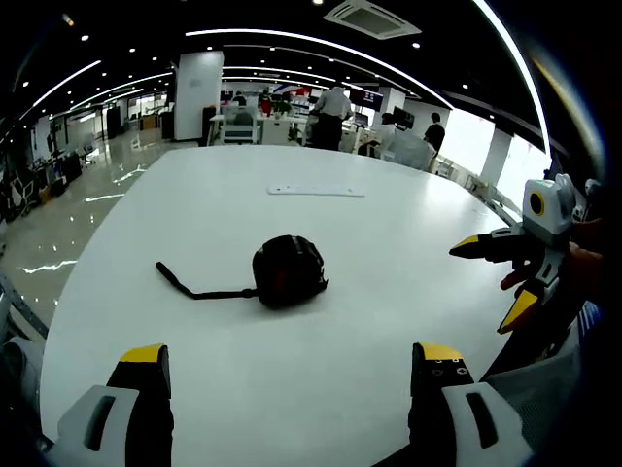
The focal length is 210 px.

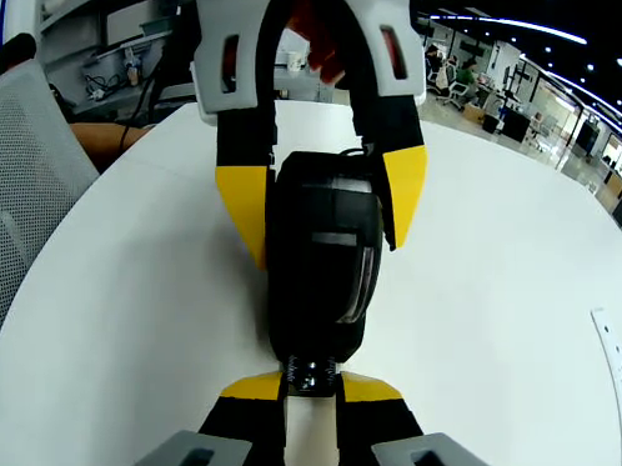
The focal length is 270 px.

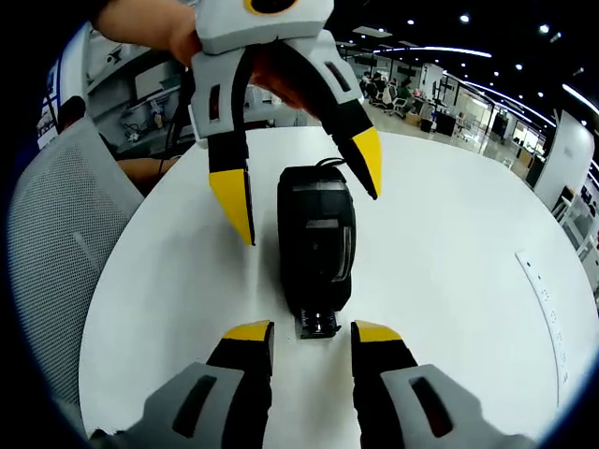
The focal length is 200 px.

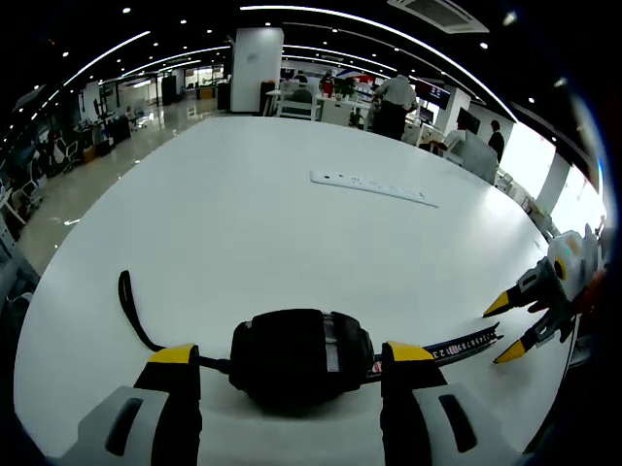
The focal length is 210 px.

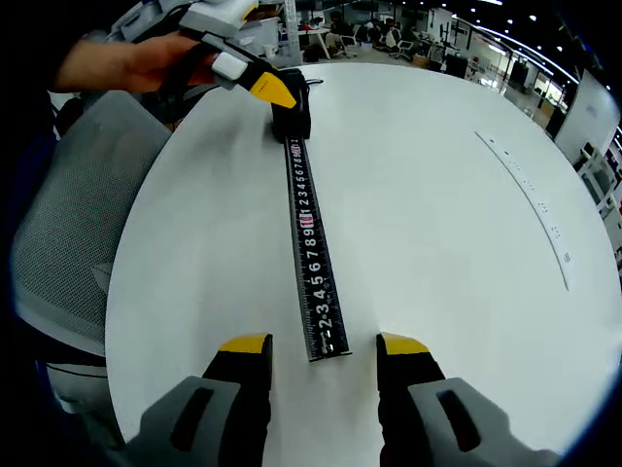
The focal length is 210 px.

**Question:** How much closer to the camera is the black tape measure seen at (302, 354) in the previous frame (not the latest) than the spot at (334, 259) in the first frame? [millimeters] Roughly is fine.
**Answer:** 269 millimetres

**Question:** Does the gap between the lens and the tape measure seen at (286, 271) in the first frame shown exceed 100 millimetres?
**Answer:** yes

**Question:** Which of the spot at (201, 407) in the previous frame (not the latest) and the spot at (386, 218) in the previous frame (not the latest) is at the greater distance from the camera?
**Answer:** the spot at (386, 218) in the previous frame (not the latest)

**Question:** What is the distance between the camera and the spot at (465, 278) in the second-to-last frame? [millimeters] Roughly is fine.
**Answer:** about 247 millimetres

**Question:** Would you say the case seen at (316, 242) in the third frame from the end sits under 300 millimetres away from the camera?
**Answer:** yes

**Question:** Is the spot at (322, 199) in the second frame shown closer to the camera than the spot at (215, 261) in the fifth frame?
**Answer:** yes

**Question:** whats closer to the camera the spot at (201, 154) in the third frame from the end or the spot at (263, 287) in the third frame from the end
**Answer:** the spot at (263, 287) in the third frame from the end

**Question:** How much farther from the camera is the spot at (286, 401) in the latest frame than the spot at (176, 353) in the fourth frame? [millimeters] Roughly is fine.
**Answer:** 28 millimetres

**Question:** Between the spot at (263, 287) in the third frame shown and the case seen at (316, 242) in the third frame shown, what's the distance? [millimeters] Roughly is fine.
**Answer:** about 74 millimetres

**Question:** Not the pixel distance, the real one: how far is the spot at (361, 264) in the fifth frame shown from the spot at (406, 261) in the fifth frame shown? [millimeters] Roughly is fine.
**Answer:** about 37 millimetres

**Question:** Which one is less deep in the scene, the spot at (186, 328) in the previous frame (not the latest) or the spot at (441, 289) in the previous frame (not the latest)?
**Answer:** the spot at (186, 328) in the previous frame (not the latest)

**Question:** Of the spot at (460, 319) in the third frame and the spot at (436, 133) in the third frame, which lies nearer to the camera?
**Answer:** the spot at (460, 319) in the third frame

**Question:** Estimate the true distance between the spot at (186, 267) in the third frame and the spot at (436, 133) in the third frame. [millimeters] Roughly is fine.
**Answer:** about 5073 millimetres

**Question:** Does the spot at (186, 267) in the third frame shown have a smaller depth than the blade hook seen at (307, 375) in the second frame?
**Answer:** no

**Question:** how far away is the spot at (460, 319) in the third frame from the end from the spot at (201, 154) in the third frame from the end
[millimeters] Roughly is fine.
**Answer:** about 484 millimetres

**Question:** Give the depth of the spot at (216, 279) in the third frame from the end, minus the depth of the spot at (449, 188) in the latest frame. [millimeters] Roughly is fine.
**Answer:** -32 millimetres

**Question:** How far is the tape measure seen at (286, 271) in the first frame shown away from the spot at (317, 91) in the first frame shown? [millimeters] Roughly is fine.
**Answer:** about 7232 millimetres

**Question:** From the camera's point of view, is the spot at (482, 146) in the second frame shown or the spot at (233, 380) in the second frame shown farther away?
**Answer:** the spot at (482, 146) in the second frame shown

